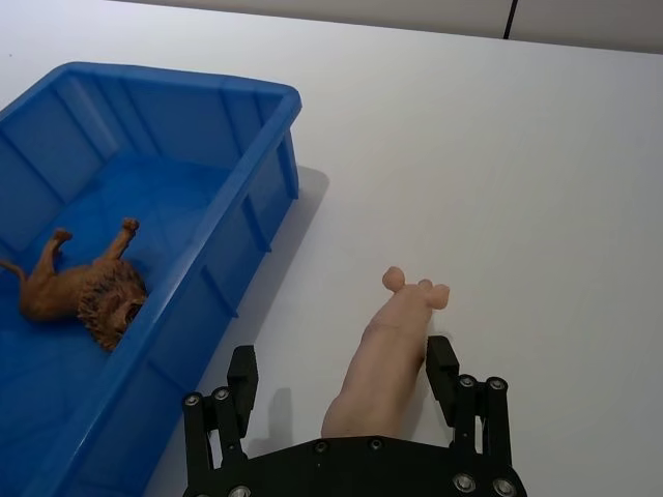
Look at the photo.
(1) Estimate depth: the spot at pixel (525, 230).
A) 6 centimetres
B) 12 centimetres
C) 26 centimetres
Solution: C
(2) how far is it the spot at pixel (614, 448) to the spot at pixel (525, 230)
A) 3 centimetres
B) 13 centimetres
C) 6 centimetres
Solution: B
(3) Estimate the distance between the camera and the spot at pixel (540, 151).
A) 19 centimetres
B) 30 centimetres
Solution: B
